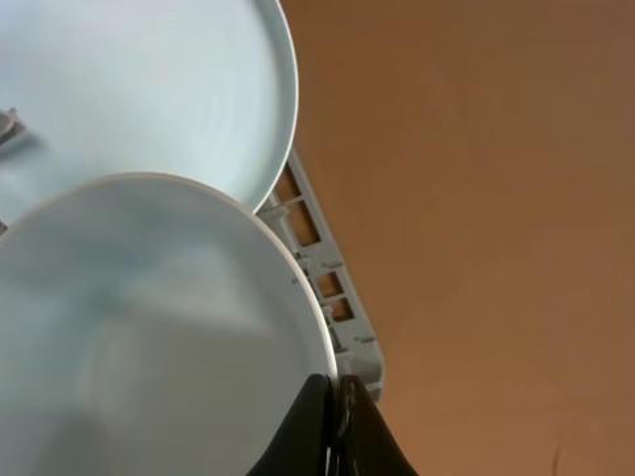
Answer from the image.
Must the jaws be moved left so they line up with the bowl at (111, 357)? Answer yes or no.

yes

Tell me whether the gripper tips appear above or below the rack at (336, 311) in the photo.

below

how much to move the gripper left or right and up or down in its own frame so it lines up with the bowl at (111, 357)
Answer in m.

left by 0.077m, then down by 0.029m

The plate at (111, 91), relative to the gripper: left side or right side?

left

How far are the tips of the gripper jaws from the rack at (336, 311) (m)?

about 0.392m

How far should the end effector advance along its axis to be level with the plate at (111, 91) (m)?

about 0.169m

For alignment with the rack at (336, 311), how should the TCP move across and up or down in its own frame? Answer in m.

right by 0.003m, then down by 0.206m

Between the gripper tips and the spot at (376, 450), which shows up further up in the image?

the gripper tips

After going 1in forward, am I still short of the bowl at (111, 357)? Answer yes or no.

yes

